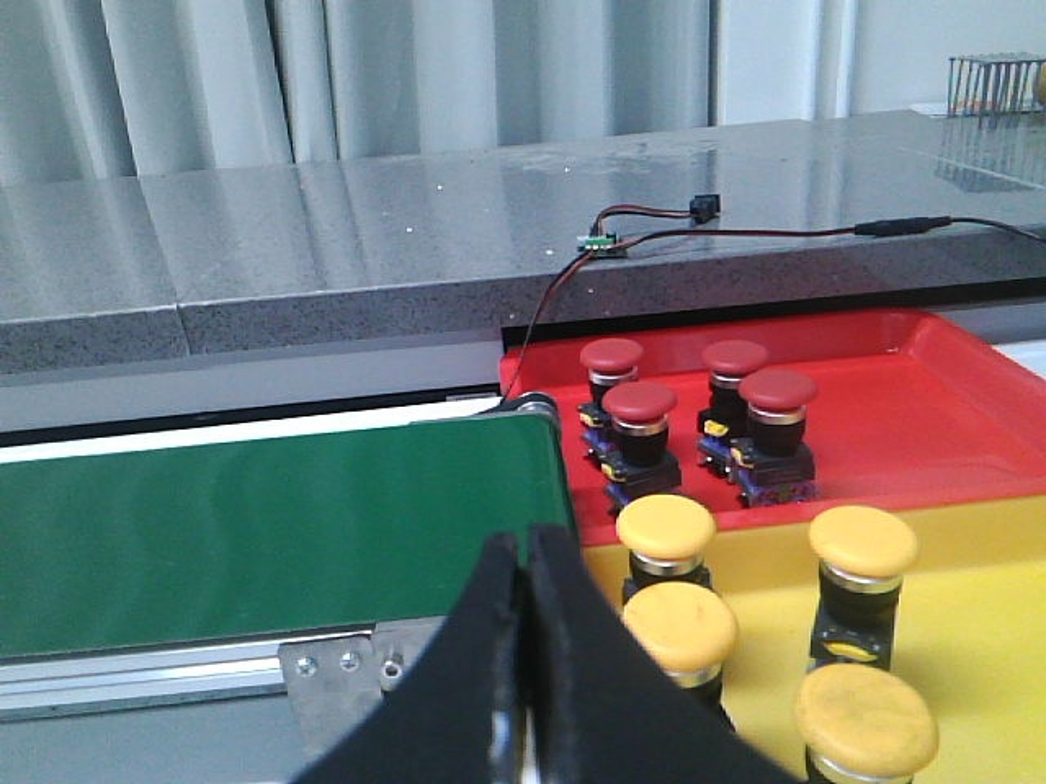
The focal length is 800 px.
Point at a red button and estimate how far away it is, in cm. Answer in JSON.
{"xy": [633, 400], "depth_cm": 41.1}
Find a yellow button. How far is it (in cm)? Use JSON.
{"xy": [862, 717], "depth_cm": 22.2}
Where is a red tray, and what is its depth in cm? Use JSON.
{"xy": [924, 417], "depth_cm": 52.3}
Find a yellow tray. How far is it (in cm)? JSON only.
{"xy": [971, 613], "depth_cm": 36.1}
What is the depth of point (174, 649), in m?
0.29
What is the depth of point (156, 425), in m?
0.61
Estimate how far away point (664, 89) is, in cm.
119.7
